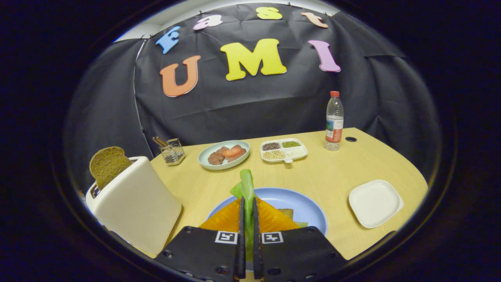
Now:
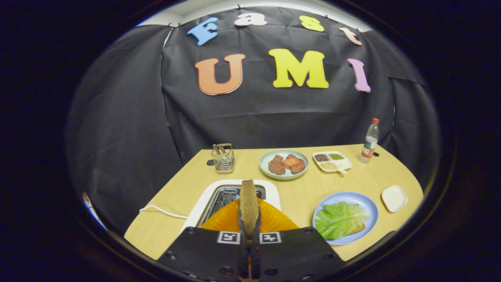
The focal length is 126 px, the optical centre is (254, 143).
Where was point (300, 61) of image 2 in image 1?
[251, 51]
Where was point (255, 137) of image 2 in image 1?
[213, 132]
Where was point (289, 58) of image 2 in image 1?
[241, 50]
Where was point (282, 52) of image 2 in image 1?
[232, 46]
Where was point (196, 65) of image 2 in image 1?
[161, 72]
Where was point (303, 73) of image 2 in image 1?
[256, 62]
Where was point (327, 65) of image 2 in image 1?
[283, 50]
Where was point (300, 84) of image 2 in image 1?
[253, 73]
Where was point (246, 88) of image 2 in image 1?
[202, 86]
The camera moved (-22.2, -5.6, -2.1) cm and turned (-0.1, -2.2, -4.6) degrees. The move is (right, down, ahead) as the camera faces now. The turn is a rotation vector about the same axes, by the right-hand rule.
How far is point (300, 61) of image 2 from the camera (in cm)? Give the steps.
Same point in image 1: (251, 51)
Lens distortion: too large to triangulate
Estimated depth ~ 57.5 cm
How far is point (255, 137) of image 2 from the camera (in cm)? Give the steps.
Same point in image 1: (213, 132)
Lens distortion: small
With the camera's turn undone = (213, 132) rotated by (0.1, 2.2, 4.6) degrees = (219, 129)
Disparity in x = 219 - 255 = -36 px
Pixels from centre = 219 - 254 = -35 px
Depth = (focal length * move right - pixels from centre * move ahead) / disparity = (126 * (-22.2) - (-35) * (-2.1)) / (-36) = (-2797.2 - 73.5) / (-36) = -2870.7 / (-36) = 79.7 cm
